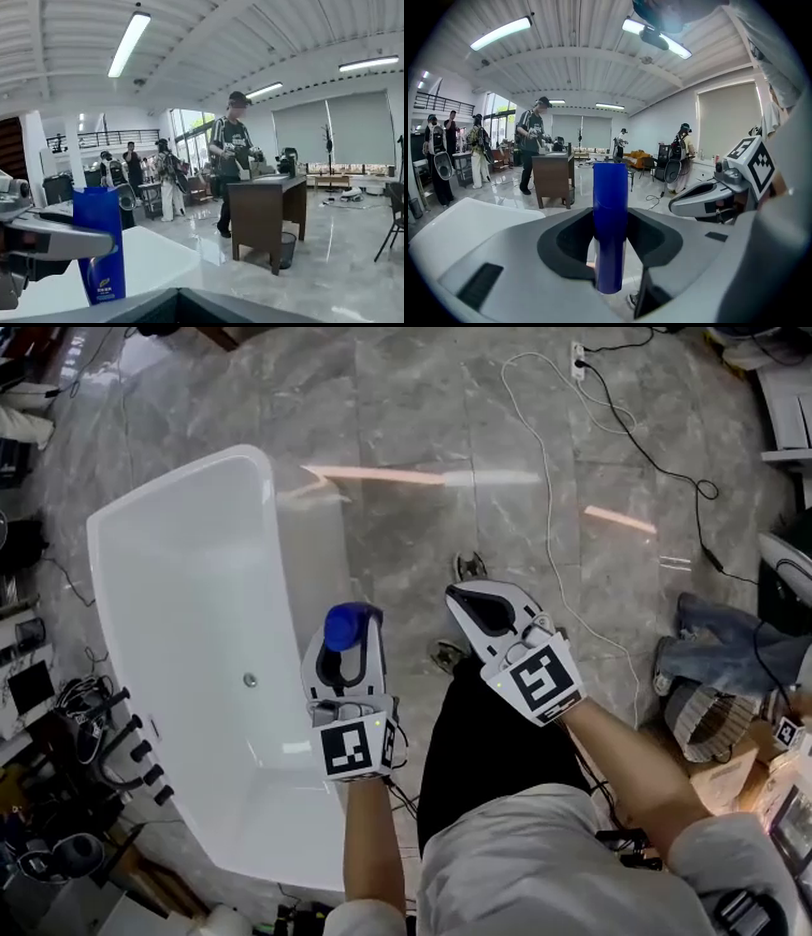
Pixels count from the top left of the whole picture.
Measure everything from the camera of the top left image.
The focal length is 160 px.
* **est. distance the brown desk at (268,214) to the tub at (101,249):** 122.7 cm.
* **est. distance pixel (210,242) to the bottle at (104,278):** 195.5 cm.
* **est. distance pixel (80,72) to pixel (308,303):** 373.6 cm.
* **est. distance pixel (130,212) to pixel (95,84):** 259.0 cm.
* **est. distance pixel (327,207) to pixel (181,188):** 287.1 cm.
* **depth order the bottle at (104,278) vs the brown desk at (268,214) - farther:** The brown desk.
